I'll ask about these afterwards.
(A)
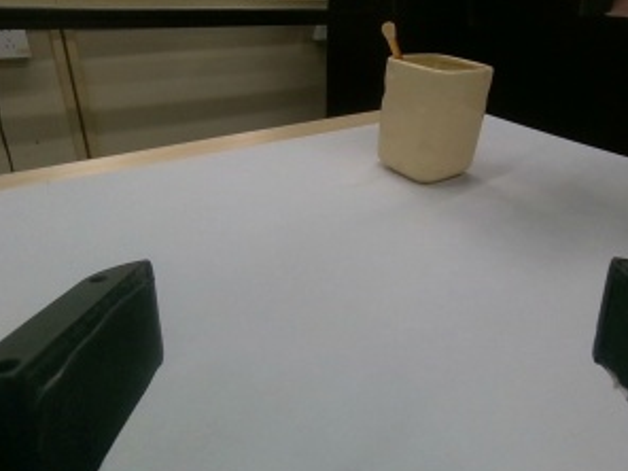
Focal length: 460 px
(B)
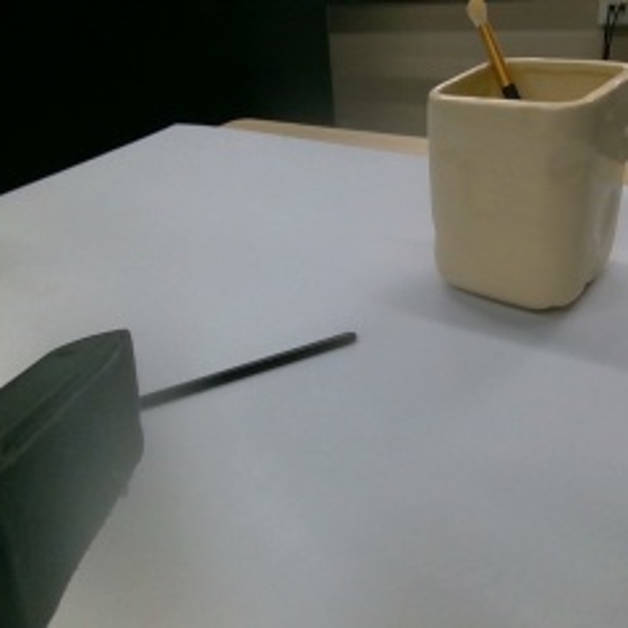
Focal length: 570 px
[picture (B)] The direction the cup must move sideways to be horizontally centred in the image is left.
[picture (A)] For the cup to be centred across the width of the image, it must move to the left.
